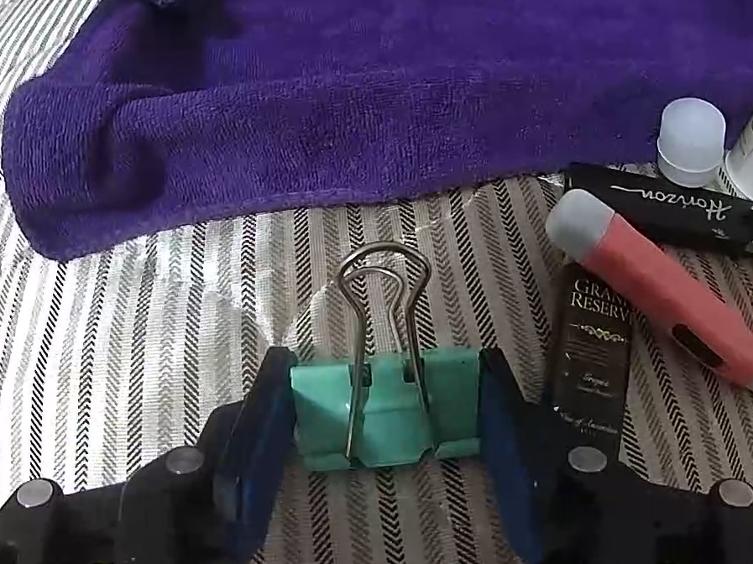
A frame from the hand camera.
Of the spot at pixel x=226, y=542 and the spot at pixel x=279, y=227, the spot at pixel x=226, y=542 is higher.
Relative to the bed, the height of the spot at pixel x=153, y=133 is 1.3 inches.
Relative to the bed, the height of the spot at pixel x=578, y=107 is 1.1 inches.
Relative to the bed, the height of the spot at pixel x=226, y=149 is 0.9 inches.
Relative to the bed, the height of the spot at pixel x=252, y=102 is 1.4 inches.
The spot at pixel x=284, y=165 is 0.7 inches above the bed.
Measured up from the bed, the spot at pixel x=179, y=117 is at 1.4 inches.
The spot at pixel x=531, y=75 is 1.5 inches above the bed.
